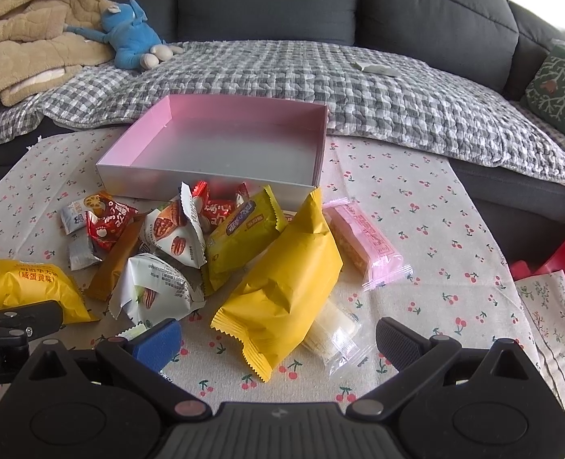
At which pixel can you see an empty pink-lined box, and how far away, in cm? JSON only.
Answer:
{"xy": [216, 109], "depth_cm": 42.6}

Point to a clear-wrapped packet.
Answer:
[334,331]

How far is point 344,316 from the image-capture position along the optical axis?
20.9 cm

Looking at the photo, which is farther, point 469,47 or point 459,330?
point 469,47

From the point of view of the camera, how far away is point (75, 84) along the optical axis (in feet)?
1.607

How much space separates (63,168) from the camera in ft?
1.217

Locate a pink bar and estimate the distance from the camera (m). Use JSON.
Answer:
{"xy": [361, 242], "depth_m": 0.249}

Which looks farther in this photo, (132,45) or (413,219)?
(132,45)

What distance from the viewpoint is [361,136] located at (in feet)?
1.394

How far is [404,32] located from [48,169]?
0.959 meters

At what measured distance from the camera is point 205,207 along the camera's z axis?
26.5cm

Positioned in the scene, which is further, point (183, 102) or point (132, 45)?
point (132, 45)

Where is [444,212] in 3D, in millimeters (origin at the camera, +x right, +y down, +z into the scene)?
(199, -24, 331)

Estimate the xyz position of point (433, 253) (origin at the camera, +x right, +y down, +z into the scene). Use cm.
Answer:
(15.5, 2.2, 28.3)

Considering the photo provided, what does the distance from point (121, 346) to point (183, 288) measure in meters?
0.103

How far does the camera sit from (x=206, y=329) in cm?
21.1

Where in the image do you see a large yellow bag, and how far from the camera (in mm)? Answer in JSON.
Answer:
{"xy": [285, 282], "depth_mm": 173}

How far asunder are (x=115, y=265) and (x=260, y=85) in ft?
1.172

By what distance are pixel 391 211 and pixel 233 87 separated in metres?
0.320

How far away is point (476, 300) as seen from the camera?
241mm

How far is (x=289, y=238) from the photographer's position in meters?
0.197
